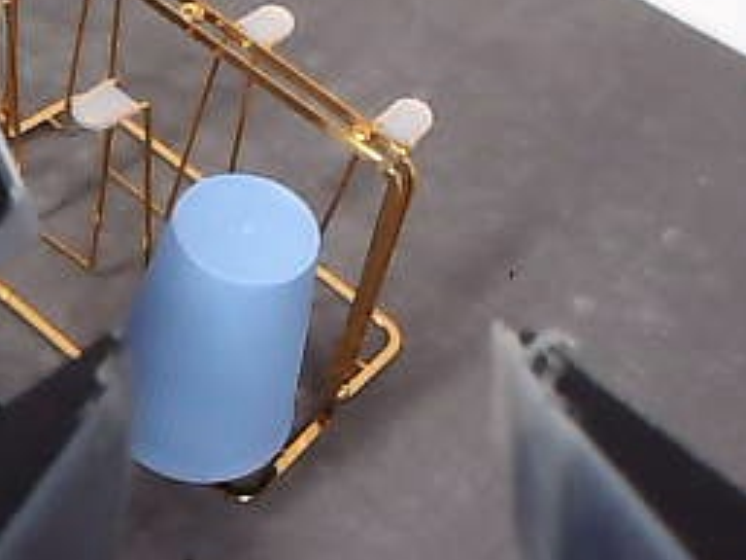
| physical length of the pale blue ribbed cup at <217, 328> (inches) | 4.9 |
